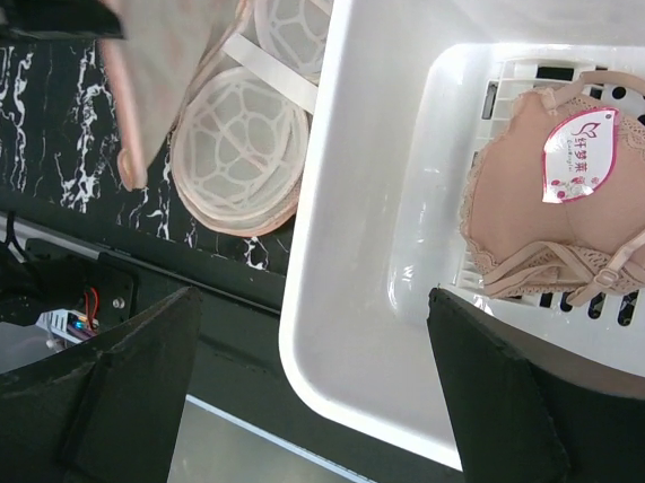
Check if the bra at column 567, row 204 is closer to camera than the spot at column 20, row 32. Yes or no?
no
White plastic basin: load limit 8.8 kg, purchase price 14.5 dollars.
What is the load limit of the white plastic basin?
8.8 kg
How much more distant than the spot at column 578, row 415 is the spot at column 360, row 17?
about 168 millimetres
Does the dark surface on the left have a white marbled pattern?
Yes, it has a white marbled pattern.
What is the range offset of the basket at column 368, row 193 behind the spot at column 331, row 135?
about 61 millimetres
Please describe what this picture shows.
The picture shows a white plastic basin containing a beige lace-trimmed bra with a paper tag, beside pale mesh-patterned items on a dark marbled surface, with dark gripper fingers at the lower edge.
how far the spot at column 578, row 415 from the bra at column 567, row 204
about 261 millimetres
